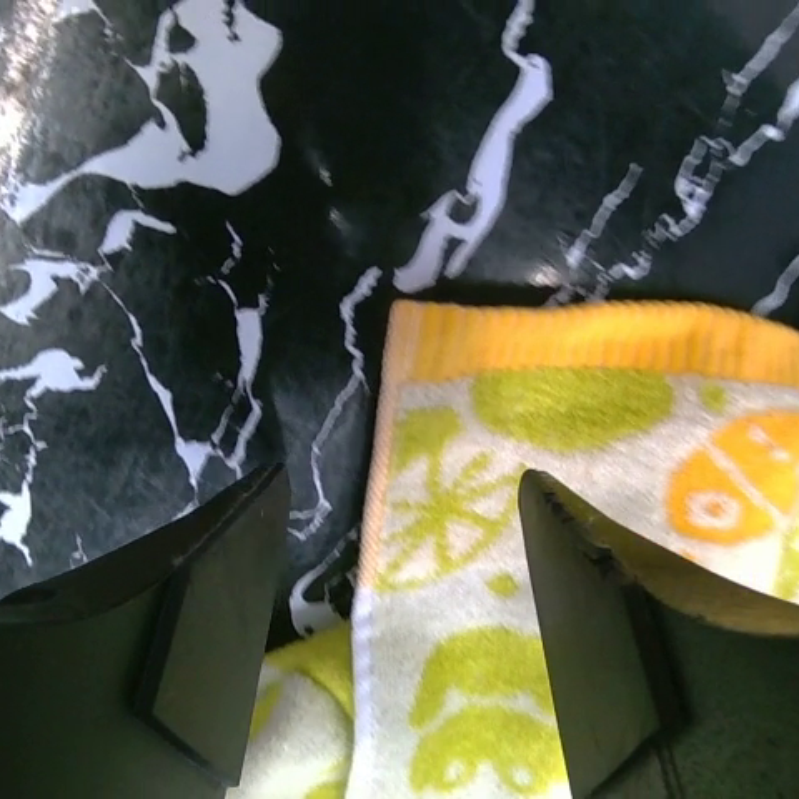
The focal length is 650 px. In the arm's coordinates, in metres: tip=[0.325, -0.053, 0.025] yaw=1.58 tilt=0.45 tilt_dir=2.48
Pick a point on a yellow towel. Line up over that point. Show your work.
Yellow towel: at (711, 428)
Where the gripper would land: (393, 468)
Gap right in the image ≈ 0.085 m
Gap up in the image ≈ 0.002 m
Image right, in the arm's axes = (cos(yaw), sin(yaw)) = (cos(1.58), sin(1.58)) = (-0.009, 1.000)
Image up, in the arm's axes = (-sin(yaw), cos(yaw)) = (-1.000, -0.009)
Move = gap right × image right + gap up × image up = 0.085 × (-0.009, 1.000) + 0.002 × (-1.000, -0.009) = (-0.003, 0.085) m
New position = tip + move = (0.325, -0.053) + (-0.003, 0.085) = (0.322, 0.032) m
Distance to move = √((-0.003)² + 0.085²) = 0.085 m
Lined up before moving (within 0.02 m)? 0.085 ≥ 0.02, so no
